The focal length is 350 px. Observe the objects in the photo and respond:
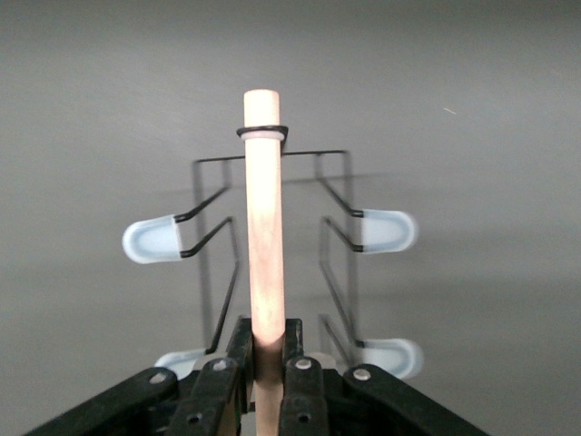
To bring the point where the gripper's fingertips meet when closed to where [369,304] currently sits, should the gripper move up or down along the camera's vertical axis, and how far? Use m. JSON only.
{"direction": "down", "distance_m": 0.045}

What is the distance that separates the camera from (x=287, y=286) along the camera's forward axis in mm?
454

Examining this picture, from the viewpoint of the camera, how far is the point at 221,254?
450mm

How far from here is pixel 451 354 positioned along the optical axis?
46.1 cm

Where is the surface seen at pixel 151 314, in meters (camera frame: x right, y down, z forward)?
(-0.188, 0.122, 0.462)

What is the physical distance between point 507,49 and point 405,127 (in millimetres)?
147

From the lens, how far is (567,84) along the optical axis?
41.3 cm

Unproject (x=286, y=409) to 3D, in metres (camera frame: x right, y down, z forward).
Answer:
(-0.002, 0.048, 0.089)

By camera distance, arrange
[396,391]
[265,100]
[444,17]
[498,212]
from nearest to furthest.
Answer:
1. [396,391]
2. [265,100]
3. [444,17]
4. [498,212]

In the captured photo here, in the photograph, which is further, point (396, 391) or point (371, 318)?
point (371, 318)

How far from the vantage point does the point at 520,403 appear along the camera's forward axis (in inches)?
18.44

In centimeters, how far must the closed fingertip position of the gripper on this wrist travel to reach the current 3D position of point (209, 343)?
33.3

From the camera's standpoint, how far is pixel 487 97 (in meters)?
0.417

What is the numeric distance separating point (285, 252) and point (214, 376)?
0.336 meters

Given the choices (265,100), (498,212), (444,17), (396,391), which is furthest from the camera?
(498,212)

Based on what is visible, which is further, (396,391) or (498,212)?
(498,212)

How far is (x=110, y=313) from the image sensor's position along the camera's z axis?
463mm

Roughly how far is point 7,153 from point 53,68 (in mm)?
121

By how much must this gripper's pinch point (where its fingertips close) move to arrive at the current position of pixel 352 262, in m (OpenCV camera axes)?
(0.086, -0.011, 0.283)

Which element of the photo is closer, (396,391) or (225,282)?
(396,391)

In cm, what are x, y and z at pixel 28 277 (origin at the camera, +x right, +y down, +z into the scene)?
(-34.9, 7.3, 45.9)

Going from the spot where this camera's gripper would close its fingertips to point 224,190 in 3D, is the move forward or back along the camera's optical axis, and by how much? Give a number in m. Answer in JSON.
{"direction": "forward", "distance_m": 0.274}

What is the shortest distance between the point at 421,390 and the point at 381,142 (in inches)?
13.04

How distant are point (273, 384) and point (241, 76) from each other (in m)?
0.371

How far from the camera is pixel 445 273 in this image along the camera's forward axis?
1.466ft

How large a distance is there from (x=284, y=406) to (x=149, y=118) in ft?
1.372

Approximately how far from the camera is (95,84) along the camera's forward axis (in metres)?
0.424
